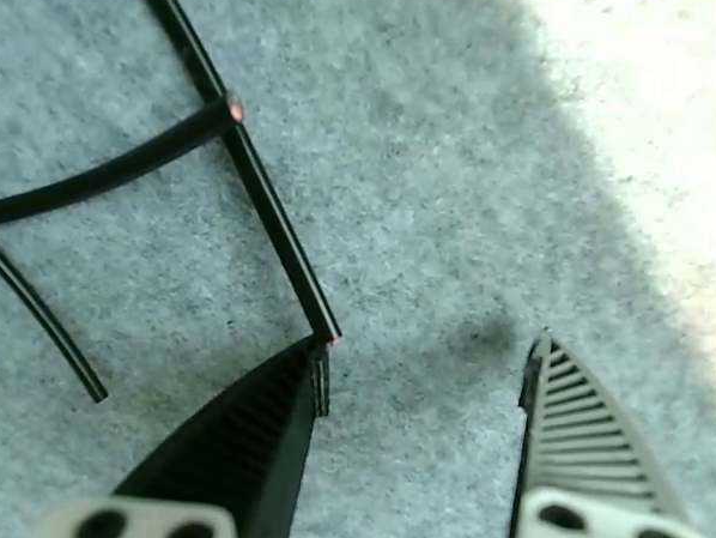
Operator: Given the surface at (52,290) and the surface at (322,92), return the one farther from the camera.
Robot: surface at (52,290)
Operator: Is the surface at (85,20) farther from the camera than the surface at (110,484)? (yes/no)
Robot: no
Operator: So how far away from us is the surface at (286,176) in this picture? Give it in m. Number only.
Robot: 0.115
